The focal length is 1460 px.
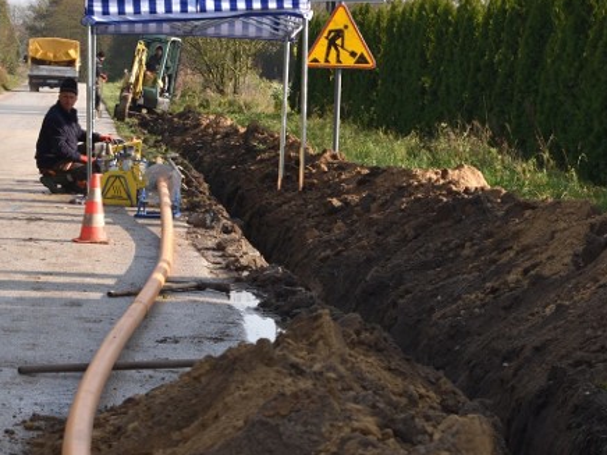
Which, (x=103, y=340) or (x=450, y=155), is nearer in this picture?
(x=103, y=340)

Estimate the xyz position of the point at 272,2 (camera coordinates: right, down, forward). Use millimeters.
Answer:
(-351, -2521, 16249)

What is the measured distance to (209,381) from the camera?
6786 millimetres

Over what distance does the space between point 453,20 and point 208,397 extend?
77.9 ft

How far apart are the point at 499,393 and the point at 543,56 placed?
15.2m

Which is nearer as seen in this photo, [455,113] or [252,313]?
[252,313]

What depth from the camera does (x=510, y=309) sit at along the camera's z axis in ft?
31.6

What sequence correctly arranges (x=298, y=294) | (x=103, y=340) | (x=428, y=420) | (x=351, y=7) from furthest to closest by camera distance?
(x=351, y=7) → (x=298, y=294) → (x=103, y=340) → (x=428, y=420)

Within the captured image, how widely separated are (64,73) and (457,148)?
54005mm

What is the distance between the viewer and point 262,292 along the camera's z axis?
11299mm

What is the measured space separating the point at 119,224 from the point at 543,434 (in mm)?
8945

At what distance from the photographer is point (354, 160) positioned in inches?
867

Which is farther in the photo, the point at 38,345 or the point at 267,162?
the point at 267,162

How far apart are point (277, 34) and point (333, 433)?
14290 millimetres

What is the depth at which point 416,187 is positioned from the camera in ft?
47.4

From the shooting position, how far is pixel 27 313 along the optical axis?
10080 mm

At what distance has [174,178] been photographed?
55.4 ft

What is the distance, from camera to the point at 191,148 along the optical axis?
28.8 metres

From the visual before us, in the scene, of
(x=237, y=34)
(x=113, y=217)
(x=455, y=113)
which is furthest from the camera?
(x=455, y=113)

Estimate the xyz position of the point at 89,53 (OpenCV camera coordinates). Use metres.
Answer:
(-2.47, -2.01, 16.90)

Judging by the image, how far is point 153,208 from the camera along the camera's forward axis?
17.5 meters

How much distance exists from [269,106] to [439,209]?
103 feet

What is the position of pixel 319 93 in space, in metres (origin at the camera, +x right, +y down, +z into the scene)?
(0.46, -3.82, 41.60)
